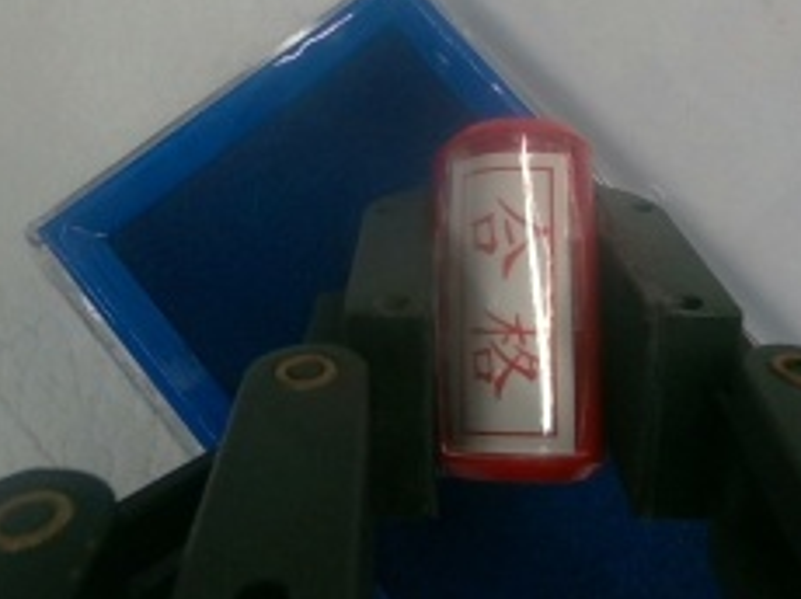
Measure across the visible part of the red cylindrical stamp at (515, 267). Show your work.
Actual size: about 4.2 cm
Endpoints: (511, 119), (521, 478)
Size in pixels = sqrt((521 - 511)^2 + (478 - 119)^2) = 359 px
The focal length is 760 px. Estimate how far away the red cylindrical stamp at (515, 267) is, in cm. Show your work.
Depth = focal length * actual size / size in pixels = 760 * 4.2 / 359 = 8.9 cm
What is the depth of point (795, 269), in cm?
15.7
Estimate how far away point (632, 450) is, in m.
0.08
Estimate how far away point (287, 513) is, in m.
0.05
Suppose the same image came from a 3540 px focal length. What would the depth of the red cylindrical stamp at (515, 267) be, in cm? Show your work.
Depth = focal length * actual size / size in pixels = 3540 * 4.2 / 359 = 41.4 cm
